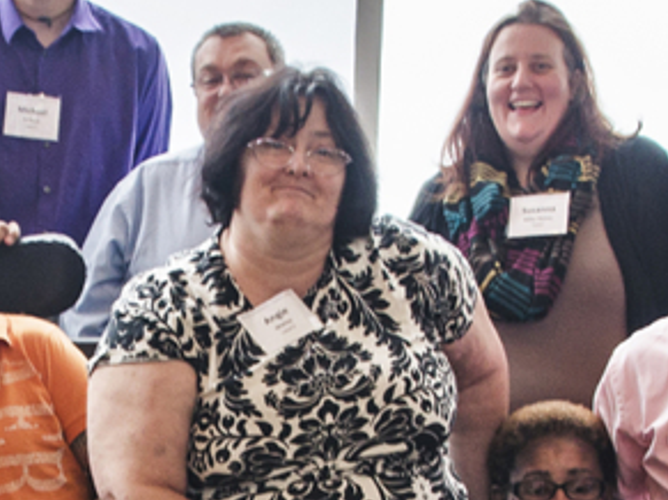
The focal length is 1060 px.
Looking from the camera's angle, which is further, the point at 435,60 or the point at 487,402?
the point at 435,60

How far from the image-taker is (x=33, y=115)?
3176 mm

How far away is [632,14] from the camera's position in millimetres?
4172

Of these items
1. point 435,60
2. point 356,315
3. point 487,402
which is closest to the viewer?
point 356,315

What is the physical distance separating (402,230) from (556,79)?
0.77m

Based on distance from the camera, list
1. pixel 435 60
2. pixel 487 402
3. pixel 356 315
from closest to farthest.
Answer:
1. pixel 356 315
2. pixel 487 402
3. pixel 435 60

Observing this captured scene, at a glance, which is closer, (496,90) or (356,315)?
(356,315)

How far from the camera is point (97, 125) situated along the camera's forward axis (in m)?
3.26

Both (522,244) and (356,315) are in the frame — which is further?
(522,244)

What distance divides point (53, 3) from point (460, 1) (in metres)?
1.62

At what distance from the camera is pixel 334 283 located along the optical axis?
1.89 meters

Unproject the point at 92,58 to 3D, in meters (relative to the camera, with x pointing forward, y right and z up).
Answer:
(3.25, -0.76, 0.61)

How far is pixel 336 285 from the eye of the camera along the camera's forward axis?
6.19 ft

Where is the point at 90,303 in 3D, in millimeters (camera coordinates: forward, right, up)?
(2996, -704, -157)

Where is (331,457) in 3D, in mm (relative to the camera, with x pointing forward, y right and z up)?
(1837, -10, -353)

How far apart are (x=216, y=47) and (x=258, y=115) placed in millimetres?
1162

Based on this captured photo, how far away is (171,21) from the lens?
3922 mm

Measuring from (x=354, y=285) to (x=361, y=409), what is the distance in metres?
0.22

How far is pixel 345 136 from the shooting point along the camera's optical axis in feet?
6.18

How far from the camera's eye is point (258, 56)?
2942mm

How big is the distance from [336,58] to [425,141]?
477 mm

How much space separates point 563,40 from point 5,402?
1.53 meters

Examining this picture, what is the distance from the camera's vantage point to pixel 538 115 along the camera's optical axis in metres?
2.57
